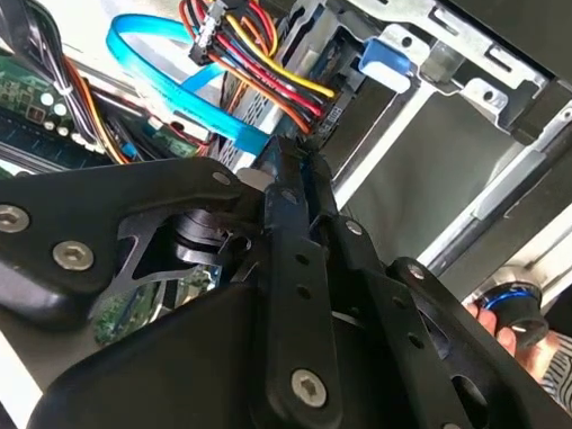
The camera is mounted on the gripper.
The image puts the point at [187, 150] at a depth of 10 inches.
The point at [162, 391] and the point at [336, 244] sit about 3 inches from each other.
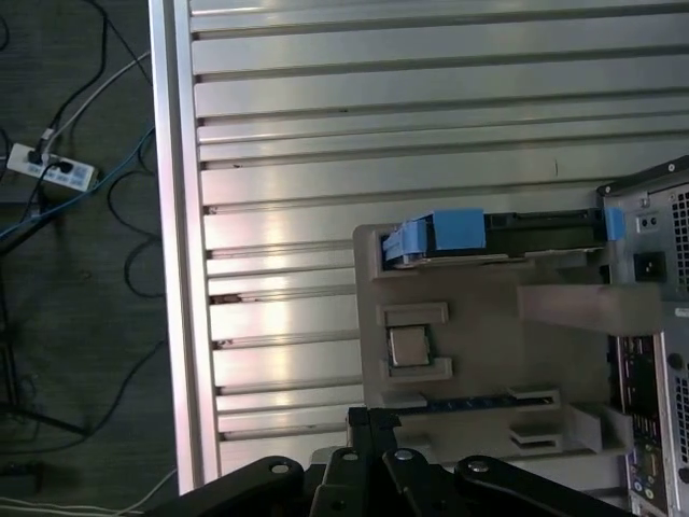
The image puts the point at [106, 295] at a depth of 47 inches.
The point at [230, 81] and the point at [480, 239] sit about 11 inches from each other.
